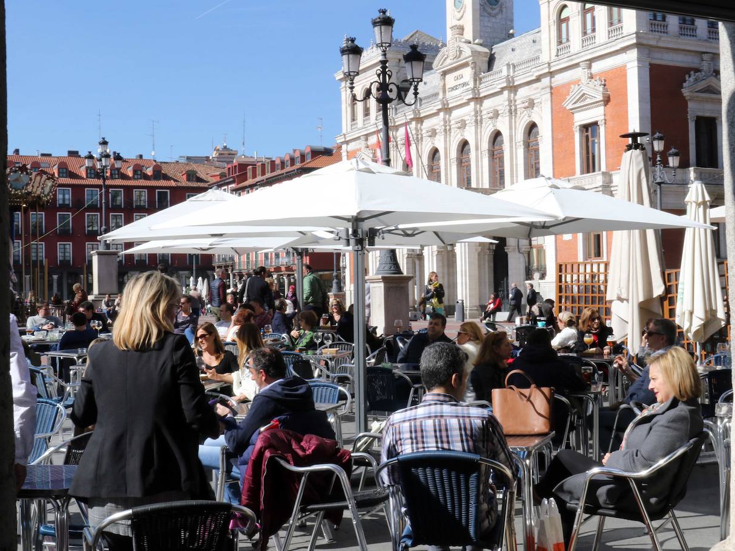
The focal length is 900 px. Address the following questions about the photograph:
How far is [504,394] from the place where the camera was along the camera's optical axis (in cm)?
489

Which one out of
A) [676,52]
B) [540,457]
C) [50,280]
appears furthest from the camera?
[50,280]

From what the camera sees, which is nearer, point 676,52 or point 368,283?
point 368,283

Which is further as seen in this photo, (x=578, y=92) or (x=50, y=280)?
(x=50, y=280)

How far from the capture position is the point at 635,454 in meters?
4.16

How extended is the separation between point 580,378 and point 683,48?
88.0ft

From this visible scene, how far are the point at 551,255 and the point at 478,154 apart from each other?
7096mm

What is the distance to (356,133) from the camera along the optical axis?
147 ft

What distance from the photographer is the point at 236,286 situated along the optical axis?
40.6 metres

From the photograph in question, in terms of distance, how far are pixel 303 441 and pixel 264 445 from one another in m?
0.18

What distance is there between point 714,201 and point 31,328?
79.6 feet

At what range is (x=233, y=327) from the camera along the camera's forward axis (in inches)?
393

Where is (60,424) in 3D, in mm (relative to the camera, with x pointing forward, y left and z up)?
(4997, 1704, -827)

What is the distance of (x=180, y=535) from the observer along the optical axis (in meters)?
2.67

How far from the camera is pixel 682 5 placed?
280 cm

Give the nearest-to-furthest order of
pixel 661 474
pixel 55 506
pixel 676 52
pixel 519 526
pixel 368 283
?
pixel 55 506 < pixel 661 474 < pixel 519 526 < pixel 368 283 < pixel 676 52

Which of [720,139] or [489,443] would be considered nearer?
[489,443]

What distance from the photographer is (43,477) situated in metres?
3.60

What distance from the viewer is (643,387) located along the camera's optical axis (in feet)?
19.8

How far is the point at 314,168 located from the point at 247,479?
55774mm

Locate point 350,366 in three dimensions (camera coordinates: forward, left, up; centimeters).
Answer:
(893, 17, -91)

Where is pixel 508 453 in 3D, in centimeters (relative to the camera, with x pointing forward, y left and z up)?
(380, -60, -75)

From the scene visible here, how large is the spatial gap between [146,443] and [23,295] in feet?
83.4
